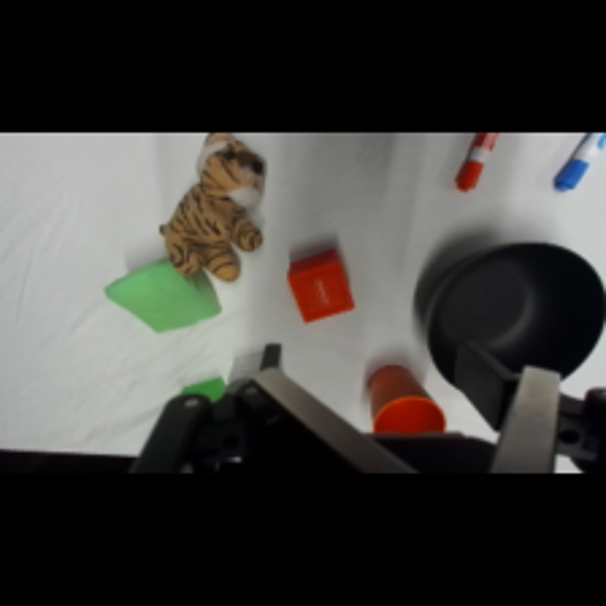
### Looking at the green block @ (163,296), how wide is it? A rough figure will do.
about 0.09 meters

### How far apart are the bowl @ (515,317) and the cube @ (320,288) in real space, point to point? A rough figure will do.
about 0.24 meters

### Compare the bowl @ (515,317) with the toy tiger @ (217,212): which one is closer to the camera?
the toy tiger

